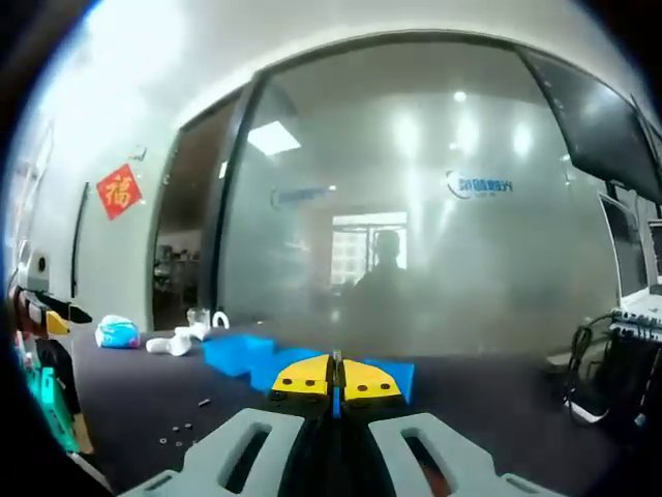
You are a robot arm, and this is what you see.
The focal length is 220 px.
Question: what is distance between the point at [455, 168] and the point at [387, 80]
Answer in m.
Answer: 0.517 meters

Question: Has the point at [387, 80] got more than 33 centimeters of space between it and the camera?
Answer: yes

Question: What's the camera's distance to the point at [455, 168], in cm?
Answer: 59.8 centimeters

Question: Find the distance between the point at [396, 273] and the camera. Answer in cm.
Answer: 63.7 centimeters

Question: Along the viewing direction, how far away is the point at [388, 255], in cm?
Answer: 65.1 centimeters

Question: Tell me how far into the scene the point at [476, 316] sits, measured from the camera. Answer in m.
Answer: 0.538 meters

